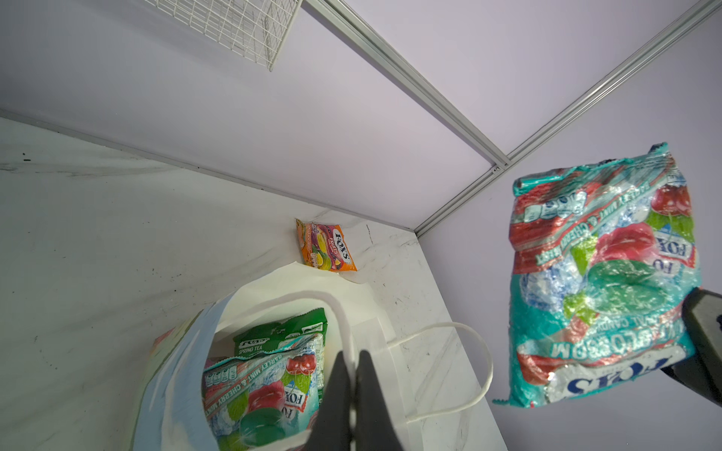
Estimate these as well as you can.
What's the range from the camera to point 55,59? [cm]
37.1 cm
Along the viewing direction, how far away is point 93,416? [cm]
28.2 cm
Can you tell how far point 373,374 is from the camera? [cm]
8.0 cm
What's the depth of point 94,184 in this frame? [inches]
16.0 in
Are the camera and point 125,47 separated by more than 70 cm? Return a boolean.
false
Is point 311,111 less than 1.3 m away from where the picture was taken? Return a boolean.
true
